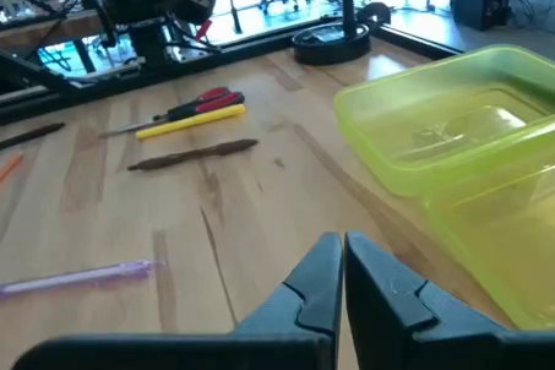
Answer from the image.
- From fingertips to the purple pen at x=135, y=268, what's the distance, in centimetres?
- 23.3 cm.
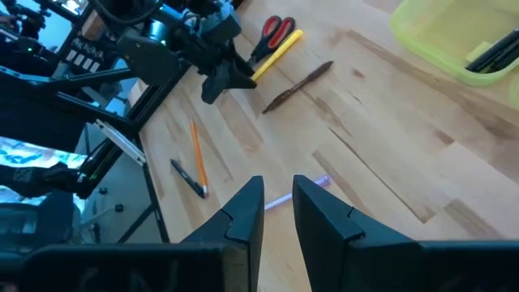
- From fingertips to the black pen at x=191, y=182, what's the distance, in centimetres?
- 43.1 cm.
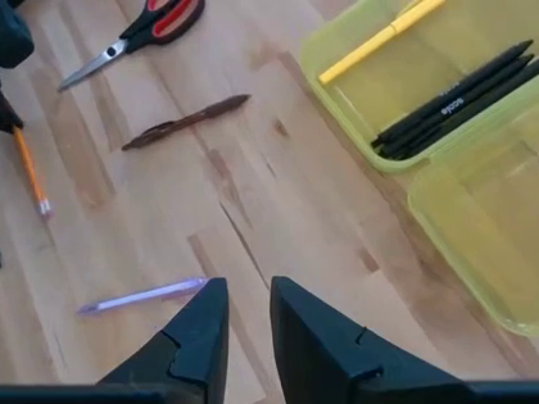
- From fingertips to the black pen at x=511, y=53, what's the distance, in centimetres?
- 34.9 cm.
